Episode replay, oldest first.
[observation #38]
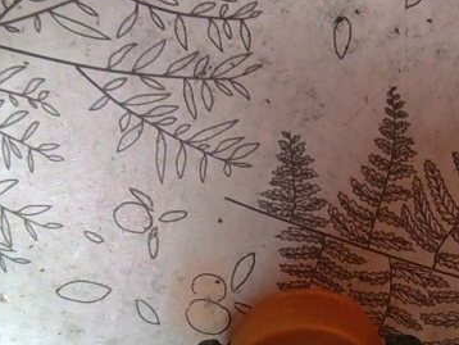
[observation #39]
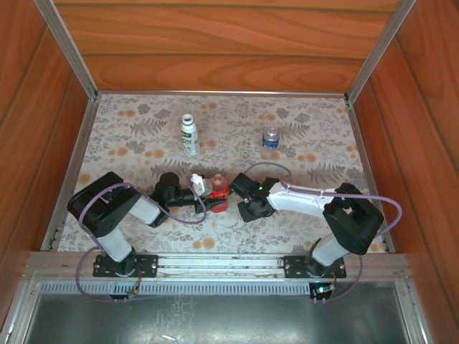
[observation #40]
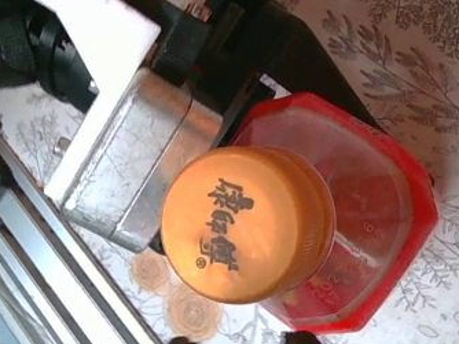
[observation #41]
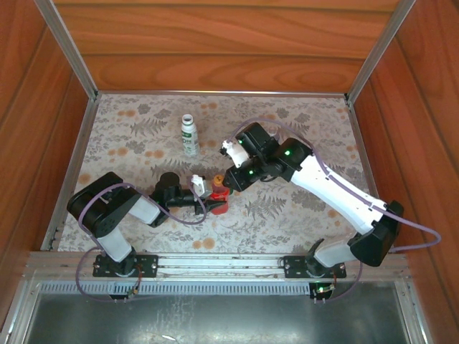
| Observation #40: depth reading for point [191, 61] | 5.1 in. |
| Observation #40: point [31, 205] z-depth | 15.6 in. |
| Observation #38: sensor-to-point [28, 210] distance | 3.8 in. |
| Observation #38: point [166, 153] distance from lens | 3.6 in. |
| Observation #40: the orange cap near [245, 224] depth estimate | 3.7 in. |
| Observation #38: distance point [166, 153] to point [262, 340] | 1.5 in. |
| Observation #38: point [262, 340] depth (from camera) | 3.4 in. |
